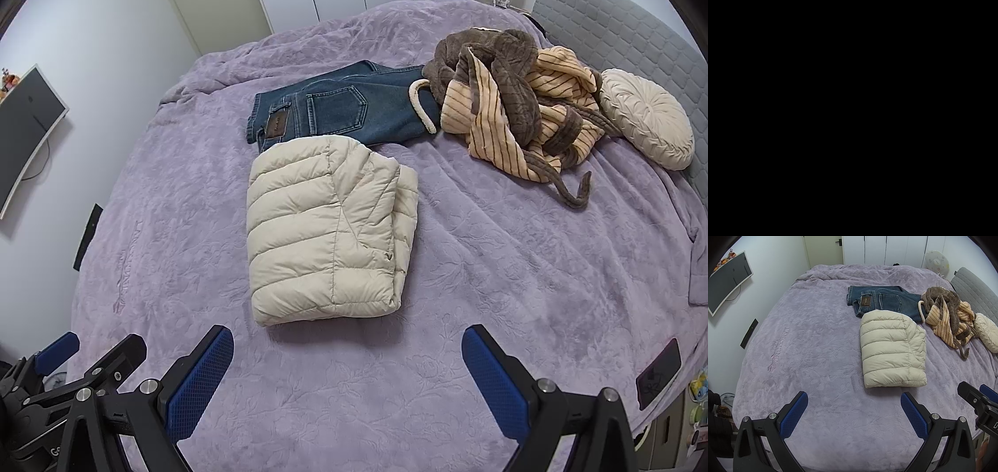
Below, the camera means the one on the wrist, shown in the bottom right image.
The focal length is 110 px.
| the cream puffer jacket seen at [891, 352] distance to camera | 13 in |
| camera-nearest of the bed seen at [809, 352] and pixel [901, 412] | Pixel [901, 412] |
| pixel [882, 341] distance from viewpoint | 14 in |
